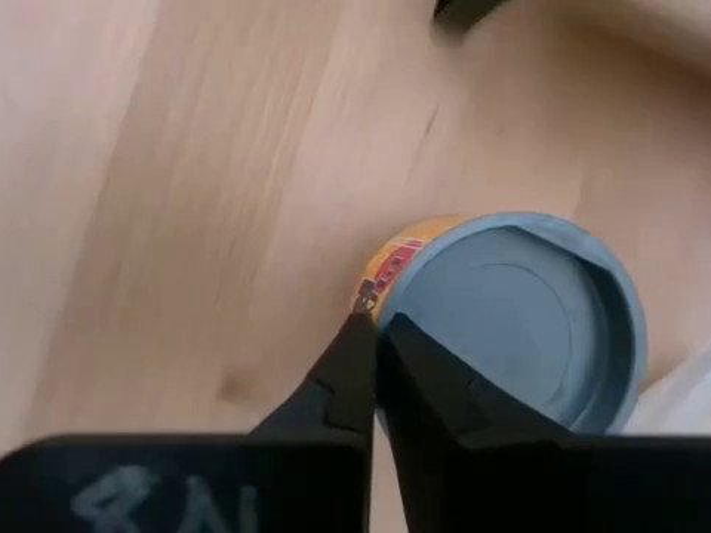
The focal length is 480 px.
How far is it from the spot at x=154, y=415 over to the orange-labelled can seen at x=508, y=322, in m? 0.094
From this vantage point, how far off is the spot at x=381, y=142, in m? 0.140
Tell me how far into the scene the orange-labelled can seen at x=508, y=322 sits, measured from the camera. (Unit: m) 0.115
